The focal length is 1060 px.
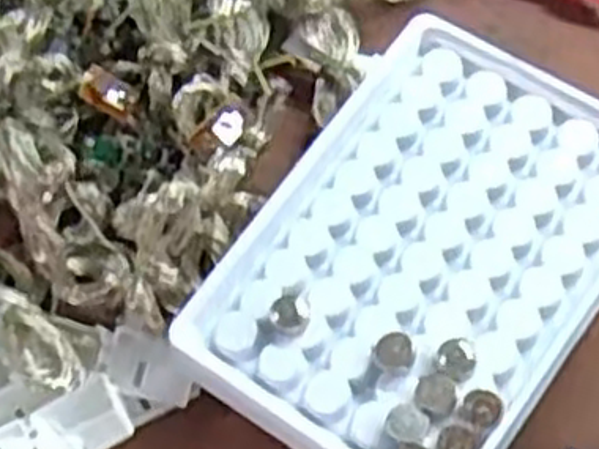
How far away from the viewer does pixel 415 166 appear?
0.32m

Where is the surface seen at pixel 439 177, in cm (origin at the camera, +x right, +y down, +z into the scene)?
(4.1, -1.4, 31.5)

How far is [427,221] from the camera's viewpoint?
1.015 ft

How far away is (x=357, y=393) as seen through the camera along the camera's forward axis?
290mm

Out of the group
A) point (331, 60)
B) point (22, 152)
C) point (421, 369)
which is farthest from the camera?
point (331, 60)

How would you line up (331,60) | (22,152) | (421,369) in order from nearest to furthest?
(421,369) < (22,152) < (331,60)

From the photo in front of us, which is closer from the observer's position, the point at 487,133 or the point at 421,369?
the point at 421,369

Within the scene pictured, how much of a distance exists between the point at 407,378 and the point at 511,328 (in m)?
0.03

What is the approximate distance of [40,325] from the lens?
0.32 metres

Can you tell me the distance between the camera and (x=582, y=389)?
31.2 cm

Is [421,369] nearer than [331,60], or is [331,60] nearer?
[421,369]

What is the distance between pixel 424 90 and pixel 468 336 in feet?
0.27

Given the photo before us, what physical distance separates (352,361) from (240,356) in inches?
1.26

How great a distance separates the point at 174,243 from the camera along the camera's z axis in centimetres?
31.3

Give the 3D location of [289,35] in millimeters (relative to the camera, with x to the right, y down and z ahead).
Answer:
(-3, -66, 378)

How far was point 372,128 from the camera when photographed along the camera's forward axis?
32.5 cm

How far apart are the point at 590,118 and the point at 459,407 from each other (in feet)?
0.32

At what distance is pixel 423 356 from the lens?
28.9 centimetres

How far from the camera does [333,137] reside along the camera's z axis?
1.072 ft

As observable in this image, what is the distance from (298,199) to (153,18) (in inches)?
3.07

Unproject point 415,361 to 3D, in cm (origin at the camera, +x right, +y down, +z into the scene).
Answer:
(3.2, 3.8, 28.9)

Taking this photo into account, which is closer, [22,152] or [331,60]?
[22,152]
